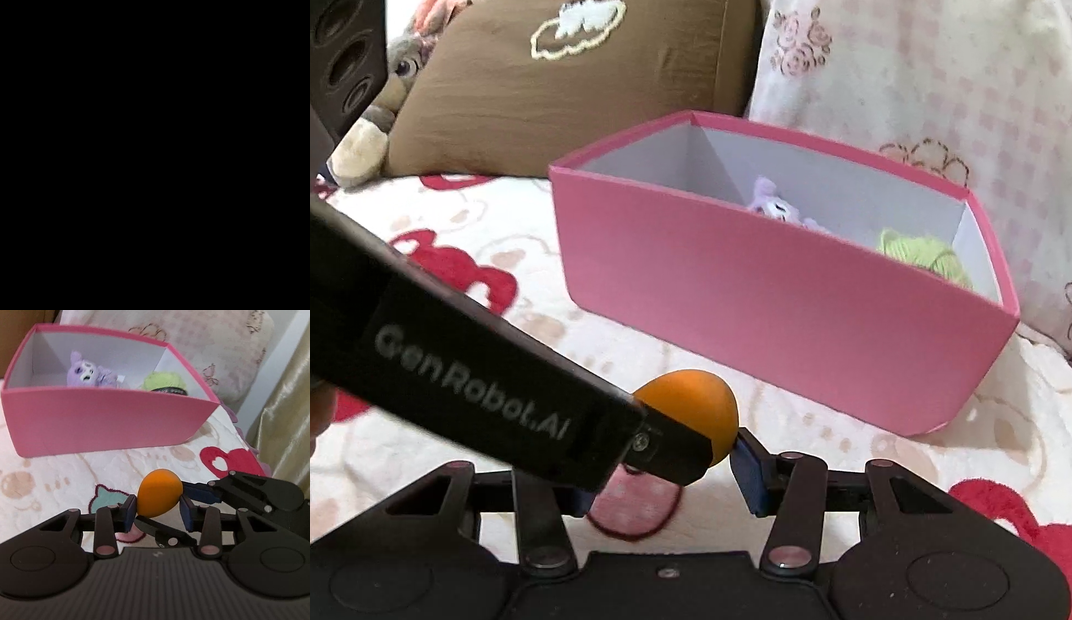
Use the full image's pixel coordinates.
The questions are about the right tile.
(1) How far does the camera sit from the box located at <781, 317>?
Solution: 223 mm
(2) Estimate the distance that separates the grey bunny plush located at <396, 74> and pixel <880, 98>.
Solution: 810 mm
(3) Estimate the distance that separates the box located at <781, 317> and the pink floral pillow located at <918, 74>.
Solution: 278 mm
